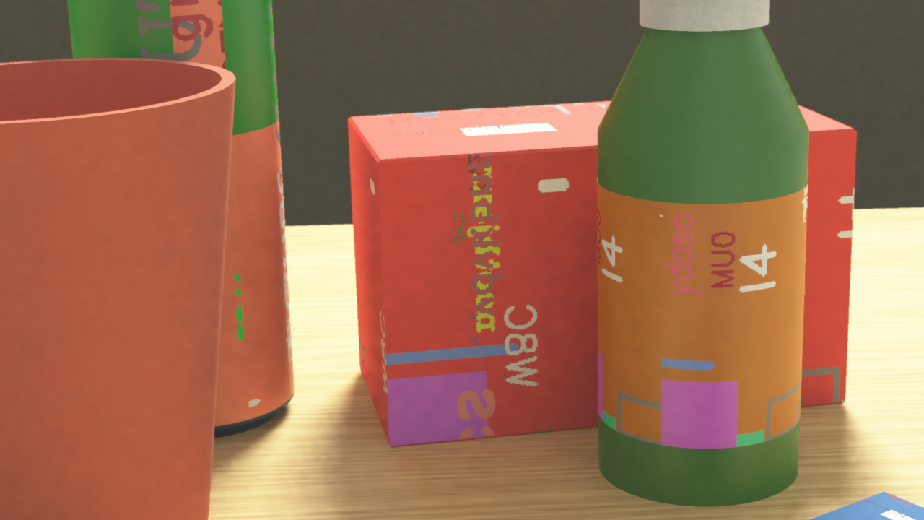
[request] Could you estimate how far the bottle @ (701, 261) is from the camera?
Options: 72.6 cm | 35.8 cm
[reply] 35.8 cm
[request] Work out how far the bottle @ (701, 261) is from pixel (490, 223).
Options: 6.6 cm | 31.0 cm | 14.3 cm
[reply] 6.6 cm
[request] How far apart, point to point, are pixel (399, 3) and pixel (664, 286)?
Options: 50.7 cm | 20.6 cm | 32.3 cm
[reply] 50.7 cm
[request] I'd like the distance from the camera to pixel (664, 286).
Options: 64.9 cm | 36.2 cm
[reply] 36.2 cm
[request] pixel (490, 223) further from lens than pixel (341, 14)
Options: No | Yes
[reply] No
